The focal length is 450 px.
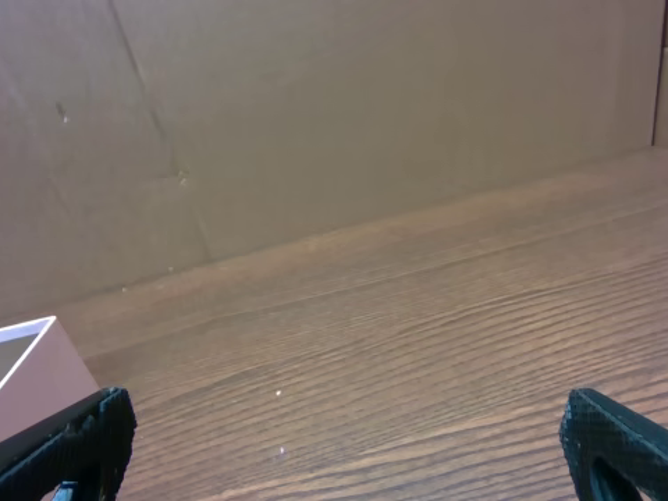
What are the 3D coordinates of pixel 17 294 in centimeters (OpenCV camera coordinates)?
(-42.9, 5.9, 61.4)

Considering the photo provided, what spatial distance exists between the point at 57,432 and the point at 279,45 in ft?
1.71

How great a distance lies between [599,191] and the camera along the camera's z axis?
563mm

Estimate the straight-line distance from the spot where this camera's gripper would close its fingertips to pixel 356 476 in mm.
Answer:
225

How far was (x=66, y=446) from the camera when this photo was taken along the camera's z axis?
75 millimetres

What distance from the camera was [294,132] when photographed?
568 mm

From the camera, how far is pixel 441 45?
0.55m

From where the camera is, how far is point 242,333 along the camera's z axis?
1.519 feet

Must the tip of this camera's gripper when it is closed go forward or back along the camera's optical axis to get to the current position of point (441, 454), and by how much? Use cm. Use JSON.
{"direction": "forward", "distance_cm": 19.4}

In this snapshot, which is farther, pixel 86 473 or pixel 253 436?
pixel 253 436

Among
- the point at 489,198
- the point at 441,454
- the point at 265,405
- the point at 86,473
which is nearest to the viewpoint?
the point at 86,473

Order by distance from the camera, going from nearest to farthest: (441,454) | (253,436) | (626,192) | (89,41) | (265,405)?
(441,454) < (253,436) < (265,405) < (89,41) < (626,192)

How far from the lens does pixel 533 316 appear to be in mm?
385

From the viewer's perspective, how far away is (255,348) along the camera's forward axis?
0.44 meters

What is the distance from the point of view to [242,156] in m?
0.57

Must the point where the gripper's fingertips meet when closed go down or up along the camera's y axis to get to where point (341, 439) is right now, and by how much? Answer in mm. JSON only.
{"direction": "down", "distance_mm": 98}

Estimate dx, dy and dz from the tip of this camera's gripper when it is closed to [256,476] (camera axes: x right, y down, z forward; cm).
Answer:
(-5.4, 11.9, 21.2)

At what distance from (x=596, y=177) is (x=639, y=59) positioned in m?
0.16

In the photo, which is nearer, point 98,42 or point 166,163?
point 98,42

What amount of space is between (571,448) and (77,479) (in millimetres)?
95

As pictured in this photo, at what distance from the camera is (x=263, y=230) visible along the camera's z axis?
0.62 meters

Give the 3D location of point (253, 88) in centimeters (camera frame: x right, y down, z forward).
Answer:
(-9.5, -19.3, 53.8)

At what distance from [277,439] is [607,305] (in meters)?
0.29

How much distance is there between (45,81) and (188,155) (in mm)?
170

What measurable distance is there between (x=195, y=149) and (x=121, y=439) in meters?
0.51

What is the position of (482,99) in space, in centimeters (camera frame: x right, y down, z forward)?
(19.3, -19.6, 58.2)

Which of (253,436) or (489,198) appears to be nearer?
(253,436)
